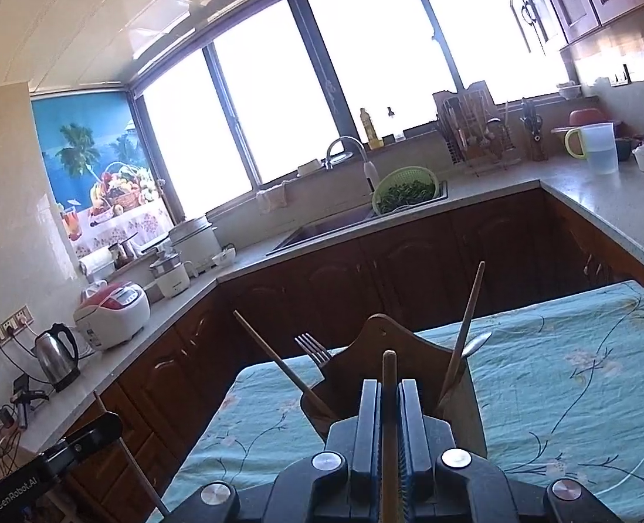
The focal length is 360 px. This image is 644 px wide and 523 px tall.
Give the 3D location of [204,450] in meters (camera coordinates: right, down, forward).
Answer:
(-0.208, 0.305, 0.522)

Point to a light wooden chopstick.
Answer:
(389, 481)

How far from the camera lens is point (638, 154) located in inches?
29.07

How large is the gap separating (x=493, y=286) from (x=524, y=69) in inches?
48.29

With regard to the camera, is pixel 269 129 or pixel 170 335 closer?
pixel 170 335

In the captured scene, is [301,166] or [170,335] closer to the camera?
[170,335]

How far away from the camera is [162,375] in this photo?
1.212 meters

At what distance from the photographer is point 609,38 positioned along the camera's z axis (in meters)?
0.860

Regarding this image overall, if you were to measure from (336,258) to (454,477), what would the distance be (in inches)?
53.55

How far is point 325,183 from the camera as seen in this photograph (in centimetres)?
189.3

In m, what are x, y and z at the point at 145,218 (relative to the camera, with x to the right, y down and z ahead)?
(-1.184, -0.303, 2.192)

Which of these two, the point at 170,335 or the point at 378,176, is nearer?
the point at 170,335

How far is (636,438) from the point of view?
0.218 metres

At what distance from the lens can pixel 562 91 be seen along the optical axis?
1.392 meters

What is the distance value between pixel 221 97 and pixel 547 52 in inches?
72.66

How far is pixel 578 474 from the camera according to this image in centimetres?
22.7

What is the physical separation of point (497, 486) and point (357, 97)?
2052 millimetres

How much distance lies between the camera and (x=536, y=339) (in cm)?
43.7
